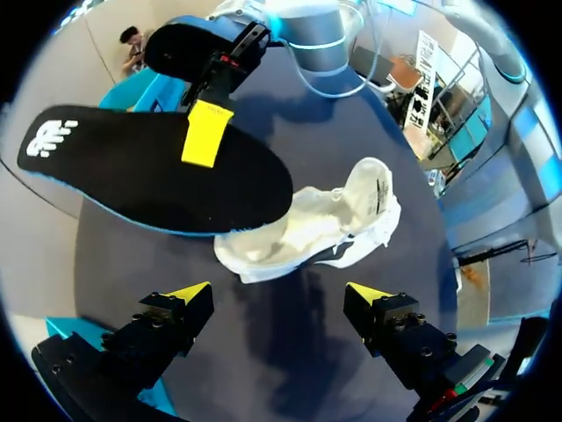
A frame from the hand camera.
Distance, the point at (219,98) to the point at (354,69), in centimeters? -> Roughly 155.0 centimeters in a straight line.
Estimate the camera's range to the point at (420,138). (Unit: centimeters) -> Estimated at 138.0 centimeters.
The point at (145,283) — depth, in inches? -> Somewhere near 10.4 inches.
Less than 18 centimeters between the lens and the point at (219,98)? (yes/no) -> Yes
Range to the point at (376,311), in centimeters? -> It's about 6.9 centimeters away.
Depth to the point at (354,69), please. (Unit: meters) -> Looks like 1.029 meters.
